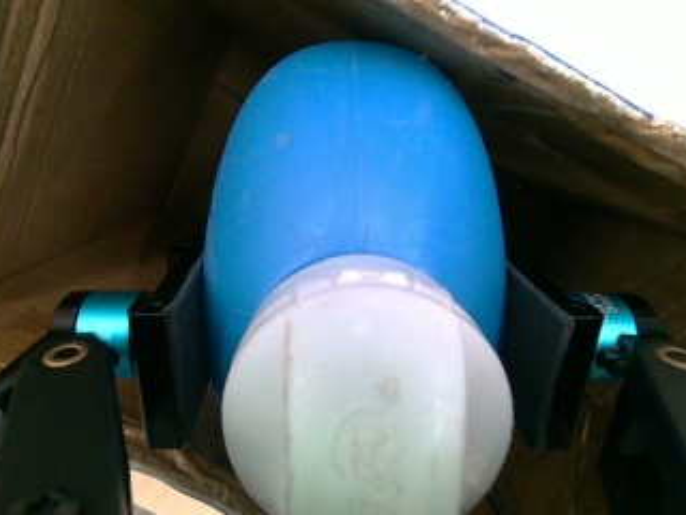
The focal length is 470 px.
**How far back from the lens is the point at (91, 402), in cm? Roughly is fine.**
About 6 centimetres.

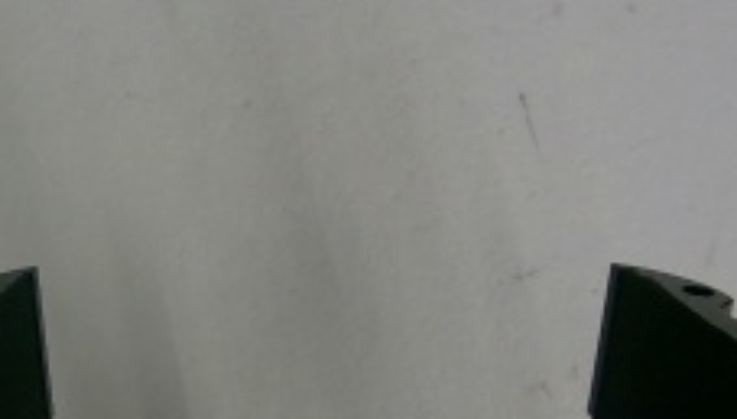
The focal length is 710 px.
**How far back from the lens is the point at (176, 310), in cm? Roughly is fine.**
About 15 centimetres.

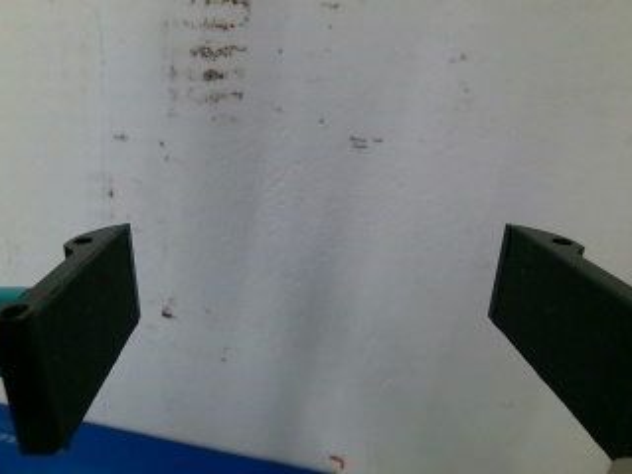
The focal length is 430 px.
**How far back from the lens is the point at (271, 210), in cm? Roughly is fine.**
About 23 centimetres.

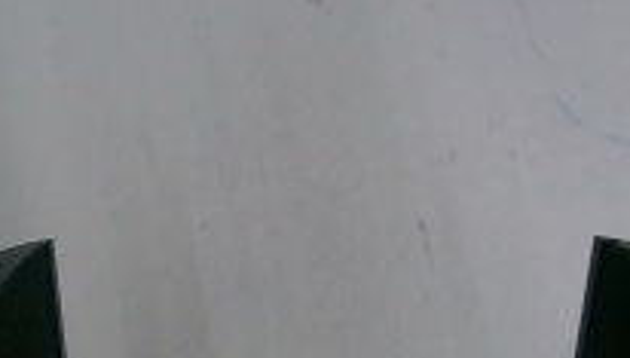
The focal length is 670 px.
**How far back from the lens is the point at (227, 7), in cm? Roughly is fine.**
About 22 centimetres.

